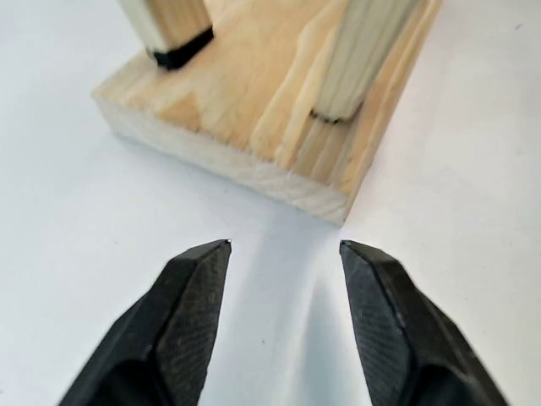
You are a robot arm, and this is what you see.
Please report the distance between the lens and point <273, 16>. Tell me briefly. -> Judging by eye, point <273, 16> is 173 millimeters from the camera.
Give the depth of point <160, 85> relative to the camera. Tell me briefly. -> In camera coordinates, point <160, 85> has a depth of 144 millimeters.
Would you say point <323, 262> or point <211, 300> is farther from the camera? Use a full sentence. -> Ranking point <323, 262> and point <211, 300> by depth, the farther comes out as point <323, 262>.
